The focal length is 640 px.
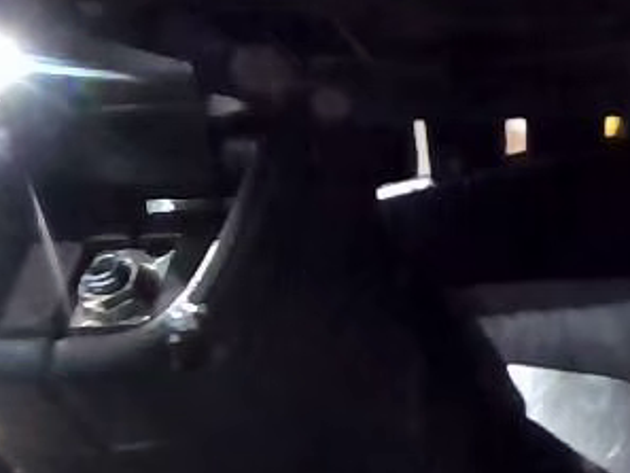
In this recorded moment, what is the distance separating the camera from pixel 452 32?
59 mm

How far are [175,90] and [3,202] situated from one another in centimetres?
2.1

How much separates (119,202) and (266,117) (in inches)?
0.70

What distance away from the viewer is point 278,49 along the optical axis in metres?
0.064

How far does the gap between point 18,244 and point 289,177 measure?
0.028m

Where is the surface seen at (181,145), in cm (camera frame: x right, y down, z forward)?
(-1.3, -0.9, 6.9)

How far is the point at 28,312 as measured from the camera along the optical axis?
6.9 cm

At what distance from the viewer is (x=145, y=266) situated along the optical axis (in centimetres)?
6.6

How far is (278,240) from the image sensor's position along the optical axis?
6.5 cm

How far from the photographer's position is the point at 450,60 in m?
0.062

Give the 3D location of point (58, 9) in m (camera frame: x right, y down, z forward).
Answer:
(-0.023, -0.021, 0.065)

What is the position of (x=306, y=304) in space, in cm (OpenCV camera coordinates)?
(-0.1, 0.7, 6.8)

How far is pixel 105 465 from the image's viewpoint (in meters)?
0.067

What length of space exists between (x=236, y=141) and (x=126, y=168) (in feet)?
0.038

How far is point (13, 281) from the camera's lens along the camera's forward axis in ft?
0.230

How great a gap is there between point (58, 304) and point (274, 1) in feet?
0.117

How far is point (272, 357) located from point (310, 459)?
0.046ft

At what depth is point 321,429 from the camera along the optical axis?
0.233 ft
